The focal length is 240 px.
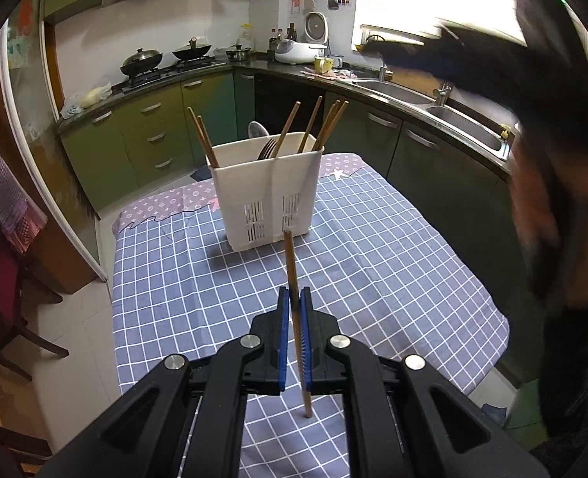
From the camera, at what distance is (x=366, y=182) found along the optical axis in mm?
522

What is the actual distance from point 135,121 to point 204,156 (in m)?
0.673

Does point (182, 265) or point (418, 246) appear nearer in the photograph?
point (182, 265)

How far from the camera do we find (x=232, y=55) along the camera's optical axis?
1.451 metres

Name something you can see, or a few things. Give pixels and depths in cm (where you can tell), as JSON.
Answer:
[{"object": "double steel sink", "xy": [399, 93], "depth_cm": 100.5}, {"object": "bright window", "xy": [431, 8]}]

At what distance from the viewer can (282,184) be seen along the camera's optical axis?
0.305m

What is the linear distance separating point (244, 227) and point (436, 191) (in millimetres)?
775

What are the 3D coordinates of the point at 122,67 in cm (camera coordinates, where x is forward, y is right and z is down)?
(98.3, -116.0, -115.4)

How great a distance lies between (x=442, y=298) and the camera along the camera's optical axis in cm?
33.0

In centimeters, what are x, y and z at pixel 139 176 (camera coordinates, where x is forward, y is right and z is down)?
(145.9, -113.0, -45.3)

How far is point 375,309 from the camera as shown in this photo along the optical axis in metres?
0.320

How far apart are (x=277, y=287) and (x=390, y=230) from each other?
0.238m

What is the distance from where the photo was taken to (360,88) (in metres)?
0.870

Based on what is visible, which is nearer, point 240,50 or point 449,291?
point 449,291

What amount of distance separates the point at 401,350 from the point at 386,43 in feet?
1.101

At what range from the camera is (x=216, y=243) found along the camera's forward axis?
0.388 metres

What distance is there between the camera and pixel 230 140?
5.948 feet
